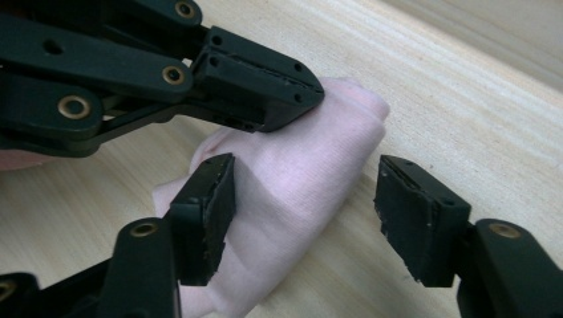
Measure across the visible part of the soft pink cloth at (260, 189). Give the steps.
Actual span ~ 5.2 cm
Endpoints: (201, 144), (318, 234)
Span in the image = sqrt((318 - 201)**2 + (234 - 144)**2) = 148 px
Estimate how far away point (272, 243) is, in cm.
9.5
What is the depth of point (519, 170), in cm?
10.6
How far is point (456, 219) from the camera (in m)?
0.061
